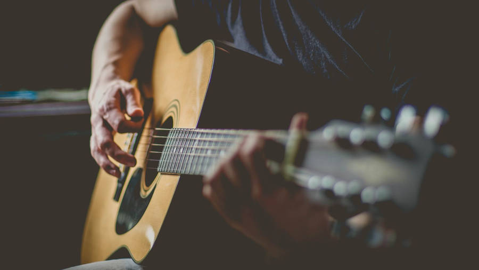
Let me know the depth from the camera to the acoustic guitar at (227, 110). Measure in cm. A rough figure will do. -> 64cm
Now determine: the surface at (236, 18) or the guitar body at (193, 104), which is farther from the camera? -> the surface at (236, 18)
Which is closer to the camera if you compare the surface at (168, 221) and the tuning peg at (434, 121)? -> the tuning peg at (434, 121)
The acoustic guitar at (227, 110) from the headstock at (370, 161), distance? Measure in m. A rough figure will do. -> 0.32m
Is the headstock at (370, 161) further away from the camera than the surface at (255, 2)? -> no
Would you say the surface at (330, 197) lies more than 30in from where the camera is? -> no
